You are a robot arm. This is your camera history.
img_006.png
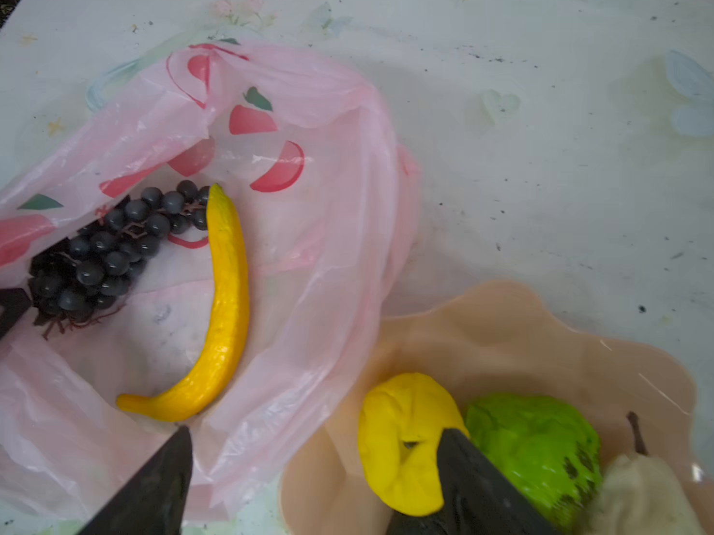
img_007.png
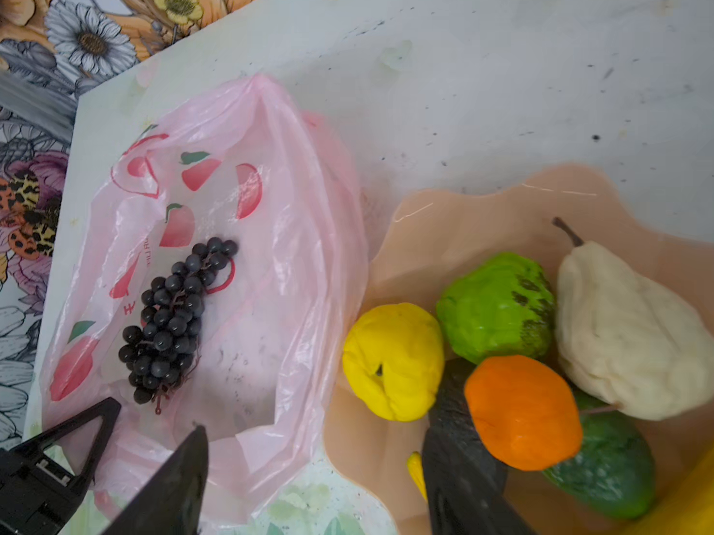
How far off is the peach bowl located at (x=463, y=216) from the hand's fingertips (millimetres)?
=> 200
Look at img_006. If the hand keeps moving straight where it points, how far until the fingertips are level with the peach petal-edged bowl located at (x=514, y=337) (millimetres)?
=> 112
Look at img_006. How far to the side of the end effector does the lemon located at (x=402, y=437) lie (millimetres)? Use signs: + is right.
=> +48
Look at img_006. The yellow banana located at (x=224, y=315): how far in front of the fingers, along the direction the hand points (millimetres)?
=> 152
